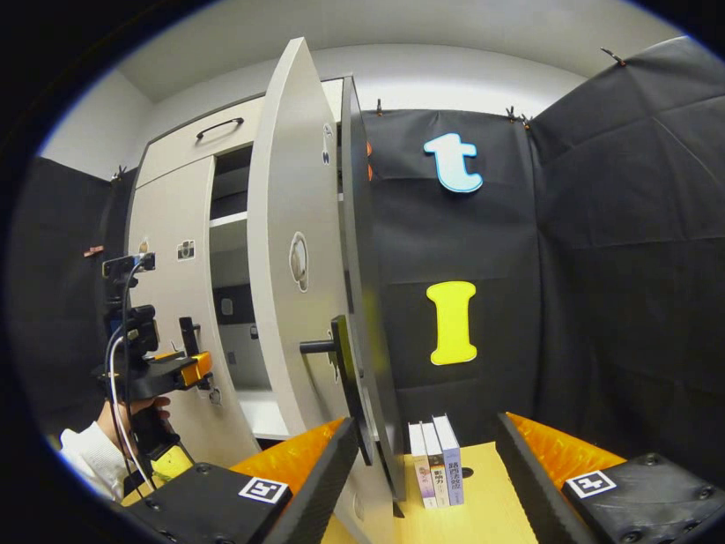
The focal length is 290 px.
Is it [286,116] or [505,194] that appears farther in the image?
[505,194]

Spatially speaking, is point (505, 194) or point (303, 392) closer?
point (303, 392)

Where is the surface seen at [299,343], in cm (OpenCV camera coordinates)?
(-4.2, 5.0, 17.2)

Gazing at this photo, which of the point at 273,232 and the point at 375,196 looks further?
the point at 375,196

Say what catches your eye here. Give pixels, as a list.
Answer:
- wooden desk (472, 542)

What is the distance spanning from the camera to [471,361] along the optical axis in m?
0.743

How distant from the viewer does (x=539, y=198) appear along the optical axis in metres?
0.753

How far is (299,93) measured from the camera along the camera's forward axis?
19.5 centimetres

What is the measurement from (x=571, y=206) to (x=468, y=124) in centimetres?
50.3

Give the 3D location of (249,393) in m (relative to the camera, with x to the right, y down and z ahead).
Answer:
(-0.298, 0.328, 0.606)

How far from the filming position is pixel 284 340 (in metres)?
0.149

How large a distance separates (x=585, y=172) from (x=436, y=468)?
861 mm

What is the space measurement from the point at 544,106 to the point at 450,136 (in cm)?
59.3

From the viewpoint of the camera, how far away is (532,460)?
69mm

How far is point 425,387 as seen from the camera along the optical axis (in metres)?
0.748

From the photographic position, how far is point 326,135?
0.313 metres

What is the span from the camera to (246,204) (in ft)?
2.199

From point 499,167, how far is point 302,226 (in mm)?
837
